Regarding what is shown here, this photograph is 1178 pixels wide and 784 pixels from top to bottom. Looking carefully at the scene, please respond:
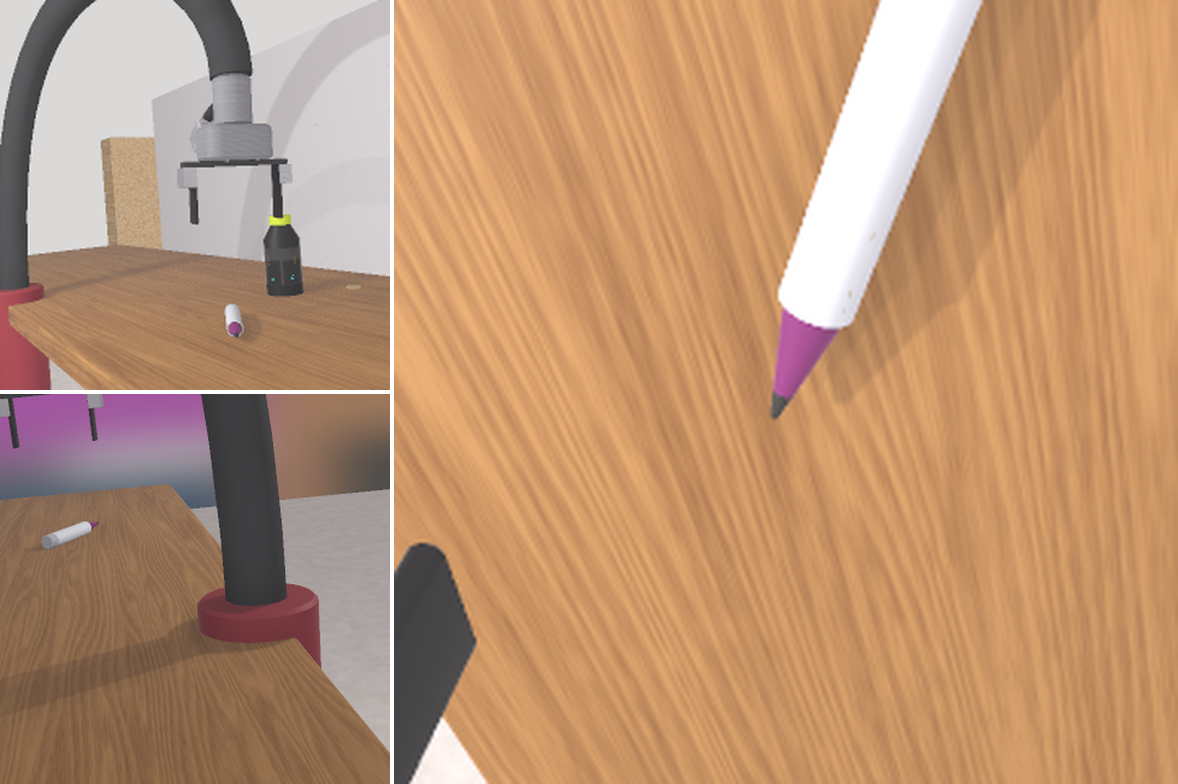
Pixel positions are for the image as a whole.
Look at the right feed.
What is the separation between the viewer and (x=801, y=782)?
0.333 metres

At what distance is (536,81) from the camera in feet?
0.723

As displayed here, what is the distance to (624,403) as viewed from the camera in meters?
0.261

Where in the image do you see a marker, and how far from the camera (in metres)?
(889, 114), 0.194 metres

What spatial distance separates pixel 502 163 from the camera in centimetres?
23.1

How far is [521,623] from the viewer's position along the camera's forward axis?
12.18 inches

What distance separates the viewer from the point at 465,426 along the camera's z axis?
272mm

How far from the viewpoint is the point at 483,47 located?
0.716 ft

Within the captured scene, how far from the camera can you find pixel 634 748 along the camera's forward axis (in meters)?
0.335
